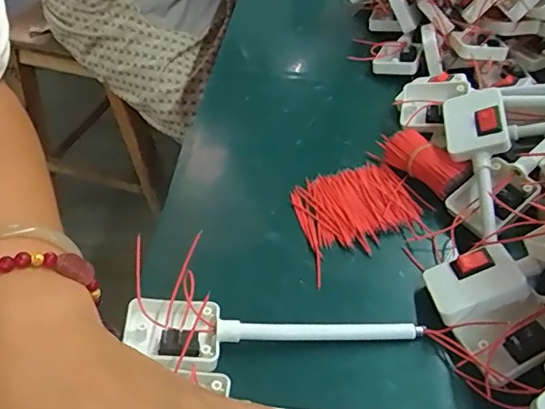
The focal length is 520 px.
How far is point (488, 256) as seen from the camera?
0.28 m

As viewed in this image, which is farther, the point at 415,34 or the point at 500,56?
the point at 415,34

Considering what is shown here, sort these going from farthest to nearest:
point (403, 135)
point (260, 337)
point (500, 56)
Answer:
point (500, 56) > point (403, 135) > point (260, 337)

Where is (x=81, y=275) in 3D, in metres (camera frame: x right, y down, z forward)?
(-0.081, 0.030, 0.221)

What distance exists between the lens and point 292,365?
0.879 ft

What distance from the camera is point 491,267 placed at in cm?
27.8

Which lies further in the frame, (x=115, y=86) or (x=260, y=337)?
(x=115, y=86)

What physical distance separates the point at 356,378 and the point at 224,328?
0.240ft

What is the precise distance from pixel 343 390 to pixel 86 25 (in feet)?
2.46

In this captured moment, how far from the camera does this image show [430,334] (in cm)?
27.7

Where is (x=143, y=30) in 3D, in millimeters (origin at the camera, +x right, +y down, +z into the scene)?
(-202, -273, 816)

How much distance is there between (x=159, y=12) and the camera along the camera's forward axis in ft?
2.74

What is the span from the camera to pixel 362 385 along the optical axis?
26.6 cm

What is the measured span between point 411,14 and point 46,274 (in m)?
0.38

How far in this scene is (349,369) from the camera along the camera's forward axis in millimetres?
271

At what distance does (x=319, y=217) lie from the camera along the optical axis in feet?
1.10

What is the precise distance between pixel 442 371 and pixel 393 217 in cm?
10.2

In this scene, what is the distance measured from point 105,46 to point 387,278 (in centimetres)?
67.9

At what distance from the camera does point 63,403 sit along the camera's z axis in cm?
16.6

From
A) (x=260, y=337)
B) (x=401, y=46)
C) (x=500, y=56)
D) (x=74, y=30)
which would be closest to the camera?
(x=260, y=337)

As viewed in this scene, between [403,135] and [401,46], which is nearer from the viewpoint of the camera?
[403,135]

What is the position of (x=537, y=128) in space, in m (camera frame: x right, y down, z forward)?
(0.177, -0.051, 0.346)

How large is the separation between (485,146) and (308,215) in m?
0.12
